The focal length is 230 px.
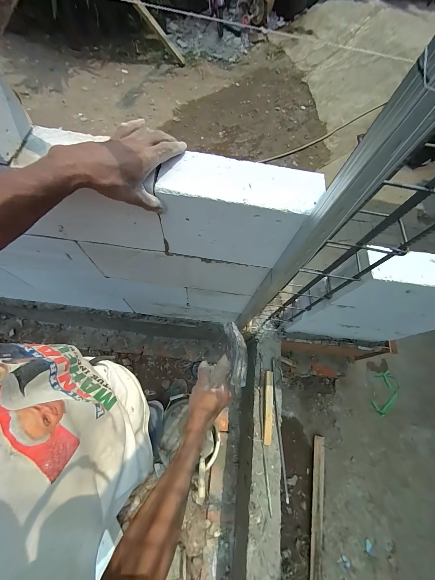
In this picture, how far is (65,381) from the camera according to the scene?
380mm

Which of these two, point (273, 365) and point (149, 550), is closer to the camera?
point (149, 550)

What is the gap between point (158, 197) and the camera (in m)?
0.385

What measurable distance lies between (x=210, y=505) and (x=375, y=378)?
1267mm

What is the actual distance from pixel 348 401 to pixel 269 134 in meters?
2.454

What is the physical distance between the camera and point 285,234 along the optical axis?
0.434 m

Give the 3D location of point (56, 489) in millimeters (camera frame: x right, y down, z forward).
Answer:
(-142, 175, 203)

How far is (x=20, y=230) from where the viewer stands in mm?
339

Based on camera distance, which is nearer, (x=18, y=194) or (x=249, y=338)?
(x=18, y=194)

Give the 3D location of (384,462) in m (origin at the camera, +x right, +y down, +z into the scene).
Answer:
(0.983, 1.014, 1.358)

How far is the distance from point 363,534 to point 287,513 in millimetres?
398

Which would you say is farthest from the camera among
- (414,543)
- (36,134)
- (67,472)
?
(414,543)

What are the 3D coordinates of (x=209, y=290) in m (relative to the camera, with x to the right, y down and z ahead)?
(-0.025, 0.003, 0.747)

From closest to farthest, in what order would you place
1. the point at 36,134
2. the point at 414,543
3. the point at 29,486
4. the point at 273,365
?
the point at 29,486 → the point at 36,134 → the point at 273,365 → the point at 414,543

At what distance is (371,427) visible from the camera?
4.713ft

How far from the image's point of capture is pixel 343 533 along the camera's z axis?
4.027 feet

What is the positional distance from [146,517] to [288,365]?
45.94 inches

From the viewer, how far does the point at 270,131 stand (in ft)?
7.560

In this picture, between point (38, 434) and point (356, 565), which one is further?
point (356, 565)

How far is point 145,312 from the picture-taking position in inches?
43.07

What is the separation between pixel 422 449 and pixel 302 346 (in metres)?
0.902

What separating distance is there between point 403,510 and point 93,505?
6.280 ft

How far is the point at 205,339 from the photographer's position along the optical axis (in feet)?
4.503
